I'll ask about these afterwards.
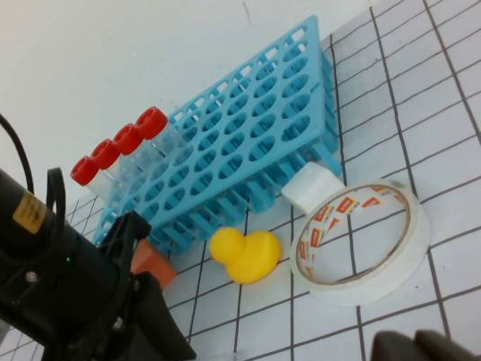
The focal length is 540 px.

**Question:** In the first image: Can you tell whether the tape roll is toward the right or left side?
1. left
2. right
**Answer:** 2

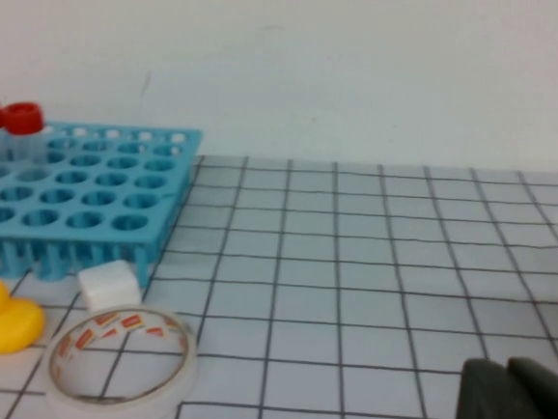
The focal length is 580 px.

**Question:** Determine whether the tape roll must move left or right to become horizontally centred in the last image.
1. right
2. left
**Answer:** 1

